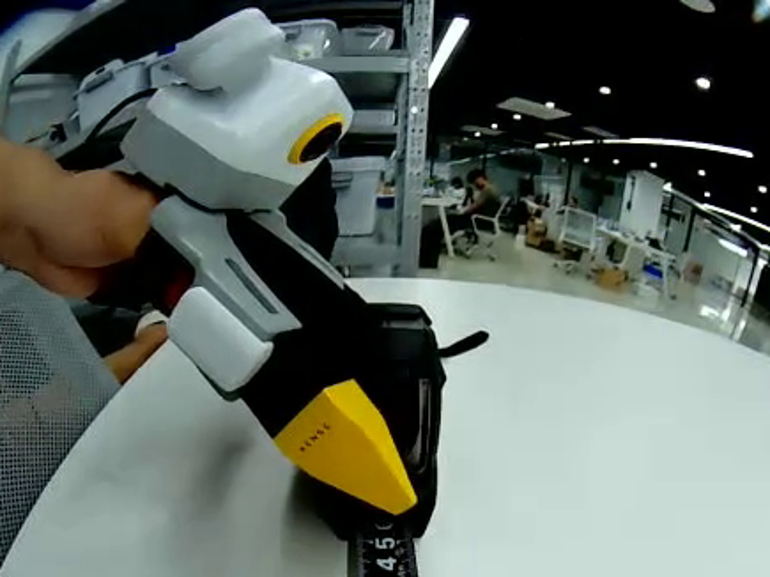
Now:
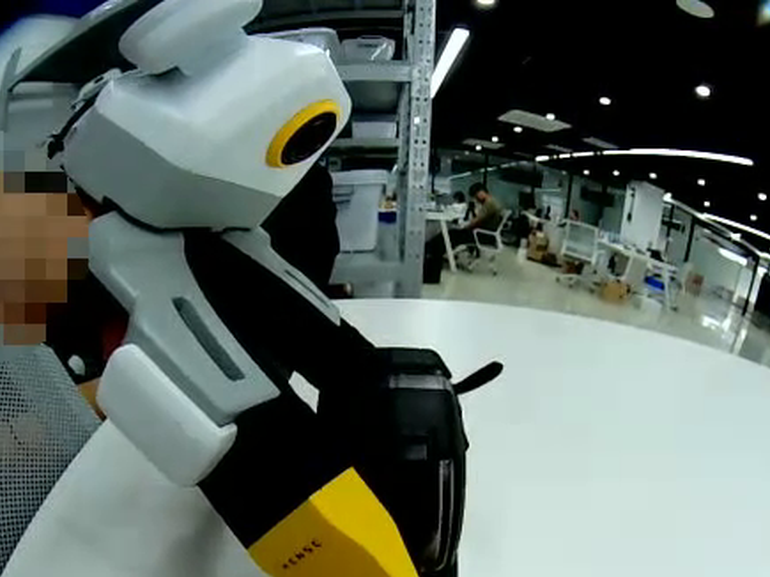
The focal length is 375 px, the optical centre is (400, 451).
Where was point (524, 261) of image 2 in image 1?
[522, 246]
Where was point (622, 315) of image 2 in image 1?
[618, 300]
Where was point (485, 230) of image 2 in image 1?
[484, 216]
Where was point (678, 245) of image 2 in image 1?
[678, 234]
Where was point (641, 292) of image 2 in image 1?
[639, 280]
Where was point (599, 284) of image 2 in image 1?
[597, 270]
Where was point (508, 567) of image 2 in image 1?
[485, 490]
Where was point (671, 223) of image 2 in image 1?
[671, 213]
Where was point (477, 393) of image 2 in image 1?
[462, 358]
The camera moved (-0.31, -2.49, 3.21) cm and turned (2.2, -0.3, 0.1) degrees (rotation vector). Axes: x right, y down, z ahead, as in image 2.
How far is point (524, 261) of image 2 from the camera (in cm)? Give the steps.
In image 1: (522, 246)
Lens distortion: too large to triangulate
Estimated depth: about 437.3 cm
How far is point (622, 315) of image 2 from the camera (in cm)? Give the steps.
In image 1: (618, 300)
Lens distortion: too large to triangulate
Estimated depth: about 311.6 cm
